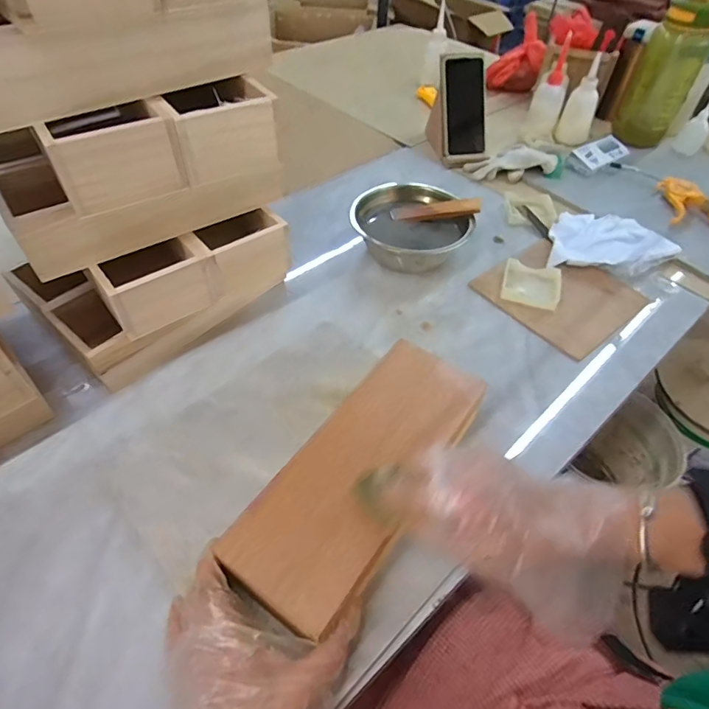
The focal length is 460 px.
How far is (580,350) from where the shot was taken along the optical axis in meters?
0.576

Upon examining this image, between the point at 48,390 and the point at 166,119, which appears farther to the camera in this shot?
the point at 48,390

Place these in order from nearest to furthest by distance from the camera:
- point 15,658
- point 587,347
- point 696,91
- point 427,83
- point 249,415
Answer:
point 15,658, point 249,415, point 587,347, point 696,91, point 427,83

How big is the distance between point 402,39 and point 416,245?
2.345 feet

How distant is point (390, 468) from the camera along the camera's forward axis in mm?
359

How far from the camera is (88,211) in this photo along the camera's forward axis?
1.319 feet

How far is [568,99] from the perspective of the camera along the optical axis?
0.934 m

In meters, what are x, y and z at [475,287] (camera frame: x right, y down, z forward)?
(0.171, -0.095, 0.658)

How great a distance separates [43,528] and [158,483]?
0.102 meters

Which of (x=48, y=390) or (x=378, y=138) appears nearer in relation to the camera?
(x=48, y=390)

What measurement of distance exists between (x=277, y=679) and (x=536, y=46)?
1328 mm

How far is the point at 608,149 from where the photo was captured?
2.912 feet

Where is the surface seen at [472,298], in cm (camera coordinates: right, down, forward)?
(16.3, -7.8, 64.4)

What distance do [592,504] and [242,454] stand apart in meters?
0.310

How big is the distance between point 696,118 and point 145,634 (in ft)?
4.050

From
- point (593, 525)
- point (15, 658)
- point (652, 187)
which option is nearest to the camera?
point (593, 525)

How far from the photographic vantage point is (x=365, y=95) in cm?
114.8

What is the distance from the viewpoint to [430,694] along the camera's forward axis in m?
0.428

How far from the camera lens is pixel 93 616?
1.222ft

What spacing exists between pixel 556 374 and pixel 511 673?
0.313 metres

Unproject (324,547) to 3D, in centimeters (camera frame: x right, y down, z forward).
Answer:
(-2.2, 14.2, 34.0)

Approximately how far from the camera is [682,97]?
2.966 feet

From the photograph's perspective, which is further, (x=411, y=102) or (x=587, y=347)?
(x=411, y=102)
